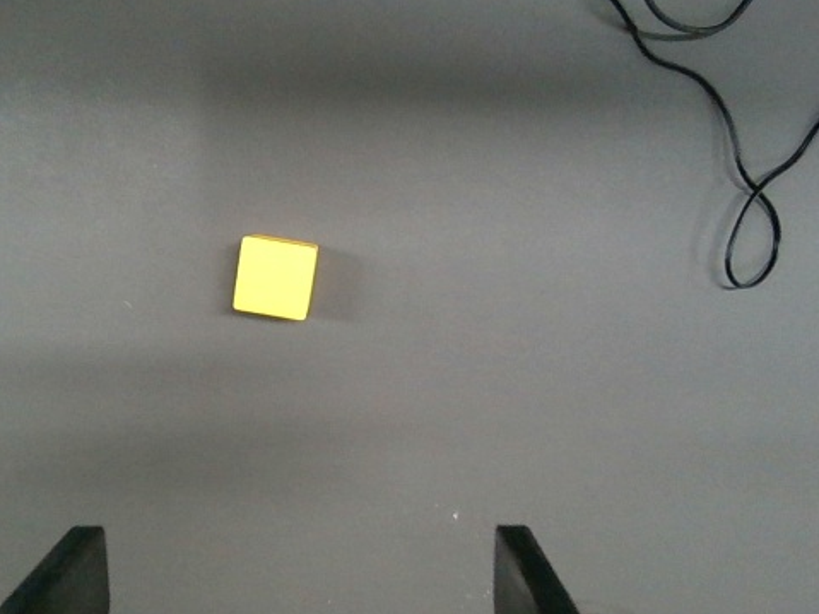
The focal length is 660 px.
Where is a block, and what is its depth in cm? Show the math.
Pixel: (276, 277)
Opposite edges: (269, 314), (281, 238)
Size in the image = sqrt((281 - 269)**2 + (314 - 238)**2) = 77 px
True size ~ 5.2 cm
Distance = focal length * true size / size in the image = 660 * 5.2 / 77 = 44.6 cm
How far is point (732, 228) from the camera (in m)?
0.48
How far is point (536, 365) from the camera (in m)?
0.50
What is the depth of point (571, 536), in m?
0.52
